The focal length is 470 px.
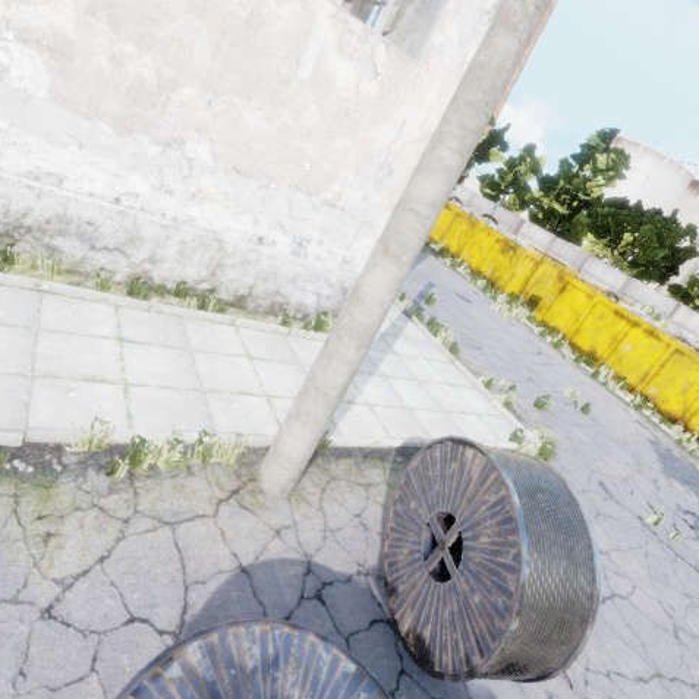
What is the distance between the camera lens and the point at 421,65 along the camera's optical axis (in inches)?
317

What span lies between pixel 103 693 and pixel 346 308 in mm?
3543

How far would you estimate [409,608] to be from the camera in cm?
473

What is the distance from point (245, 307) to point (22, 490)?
550 centimetres

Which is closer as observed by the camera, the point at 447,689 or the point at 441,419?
the point at 447,689

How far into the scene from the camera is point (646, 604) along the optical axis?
7.12m

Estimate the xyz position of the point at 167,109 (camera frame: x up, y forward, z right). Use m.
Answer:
(3.56, 6.81, -2.68)

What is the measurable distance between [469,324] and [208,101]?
11.6 m

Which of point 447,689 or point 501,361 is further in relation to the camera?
point 501,361

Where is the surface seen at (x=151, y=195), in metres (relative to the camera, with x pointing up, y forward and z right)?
(2.47, 7.42, -3.14)

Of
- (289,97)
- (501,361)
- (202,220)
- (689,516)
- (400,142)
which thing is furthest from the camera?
(501,361)

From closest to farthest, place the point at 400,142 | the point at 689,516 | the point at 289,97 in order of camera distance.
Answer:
the point at 289,97, the point at 400,142, the point at 689,516

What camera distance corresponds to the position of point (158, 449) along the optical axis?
5135 mm

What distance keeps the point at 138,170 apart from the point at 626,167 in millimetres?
33877

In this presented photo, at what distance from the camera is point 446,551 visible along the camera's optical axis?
4519 mm

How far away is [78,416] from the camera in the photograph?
17.5 feet

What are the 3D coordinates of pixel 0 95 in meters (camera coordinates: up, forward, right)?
(3.27, 5.98, -4.48)

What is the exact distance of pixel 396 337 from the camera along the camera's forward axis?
11921mm

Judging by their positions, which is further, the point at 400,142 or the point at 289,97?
the point at 400,142

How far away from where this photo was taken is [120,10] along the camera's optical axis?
5.95 m

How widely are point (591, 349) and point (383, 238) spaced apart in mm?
18416

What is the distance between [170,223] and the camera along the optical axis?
25.6 feet

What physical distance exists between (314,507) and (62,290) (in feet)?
16.2
